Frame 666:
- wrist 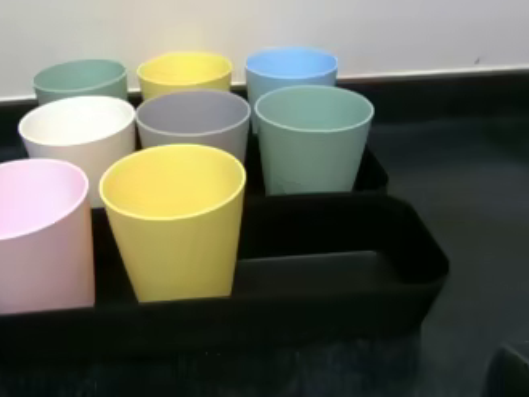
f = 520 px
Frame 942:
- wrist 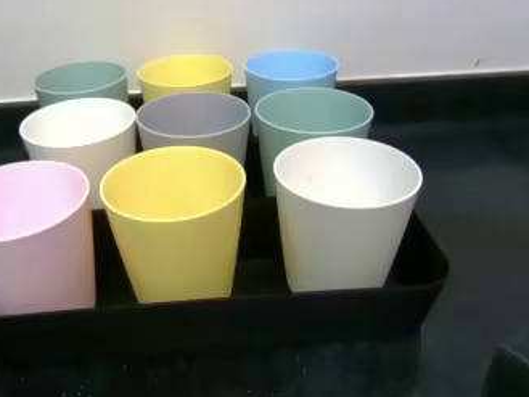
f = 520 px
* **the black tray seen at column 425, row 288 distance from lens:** 25.6 centimetres
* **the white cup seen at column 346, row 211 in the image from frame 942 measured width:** 6.5 centimetres
